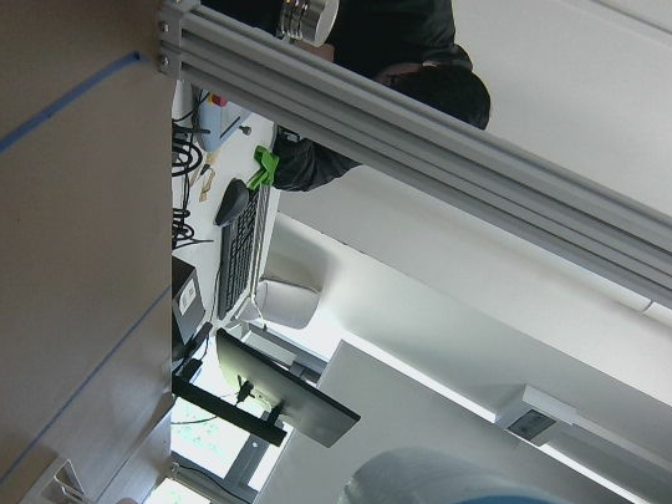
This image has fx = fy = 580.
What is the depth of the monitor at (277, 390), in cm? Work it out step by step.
Physical size ~ 30.7 cm
Edge pixels: (218, 352), (343, 432)
Apparent size = sqrt((343 - 218)**2 + (432 - 352)**2) = 148 px
Distance = focal length * physical size / apparent size = 580 * 30.7 / 148 = 120.3 cm
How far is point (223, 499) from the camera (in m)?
1.422
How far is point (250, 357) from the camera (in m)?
1.103
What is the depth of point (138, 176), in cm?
59.9
